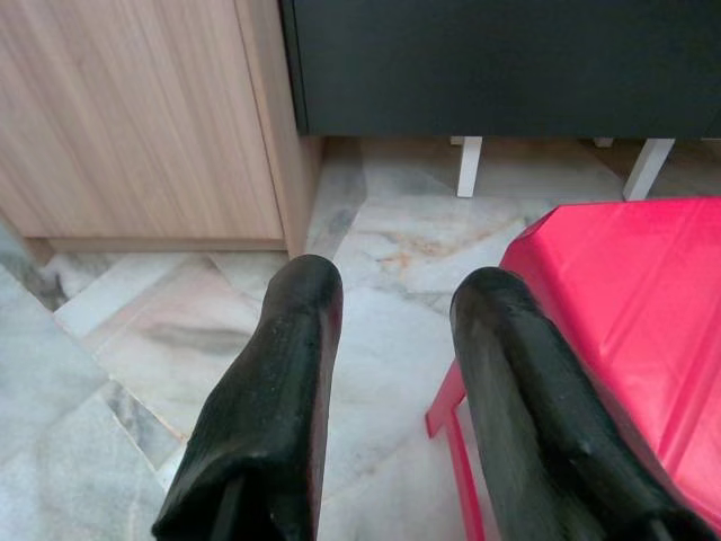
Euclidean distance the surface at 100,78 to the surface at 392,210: 64.9 cm
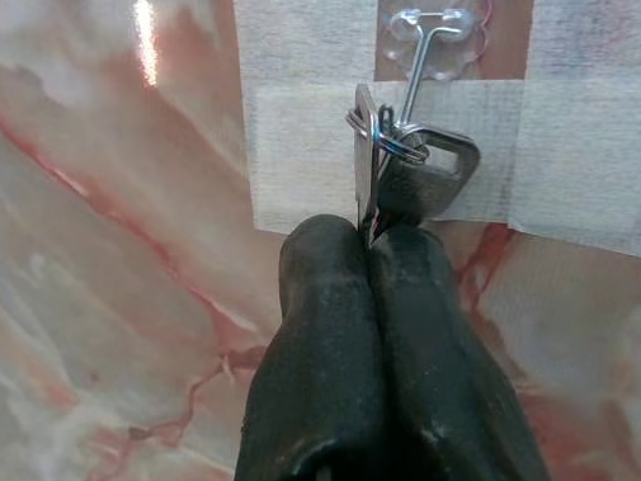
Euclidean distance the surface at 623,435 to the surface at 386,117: 11.5 cm
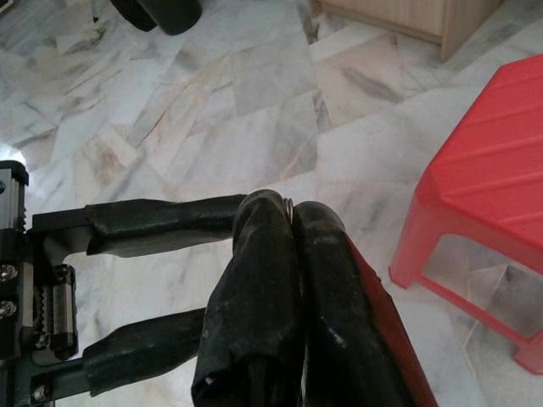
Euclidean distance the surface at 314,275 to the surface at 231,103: 131.8 cm
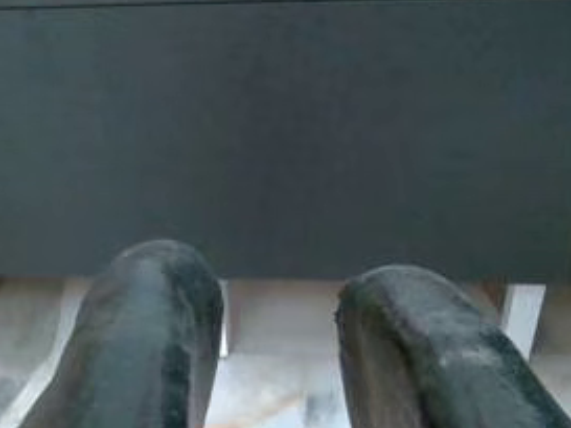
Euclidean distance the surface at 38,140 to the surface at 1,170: 6.1 cm
